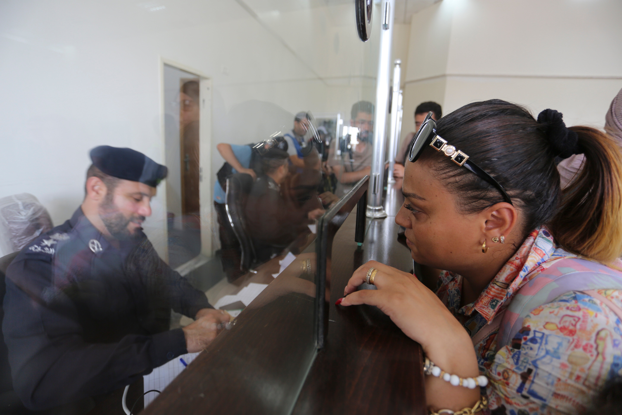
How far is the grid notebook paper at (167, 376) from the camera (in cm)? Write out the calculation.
Endpoints: (198, 352), (144, 407)
Physical size ≈ 12.6 cm
Apparent size = sqrt((198 - 144)^2 + (407 - 352)^2) = 77 px
Focal length ≈ 290 px
Depth = focal length * physical size / apparent size = 290 * 12.6 / 77 = 47.5 cm
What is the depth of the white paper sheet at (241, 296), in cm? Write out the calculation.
Endpoints: (217, 308), (265, 284)
Physical size ≈ 12.1 cm
Apparent size = sqrt((265 - 217)^2 + (308 - 284)^2) = 54 px
Depth = focal length * physical size / apparent size = 290 * 12.1 / 54 = 65.0 cm
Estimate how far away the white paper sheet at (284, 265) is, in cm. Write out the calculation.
Endpoints: (271, 275), (293, 254)
Physical size ≈ 7.3 cm
Apparent size = sqrt((293 - 271)^2 + (275 - 254)^2) = 30 px
Depth = focal length * physical size / apparent size = 290 * 7.3 / 30 = 70.6 cm
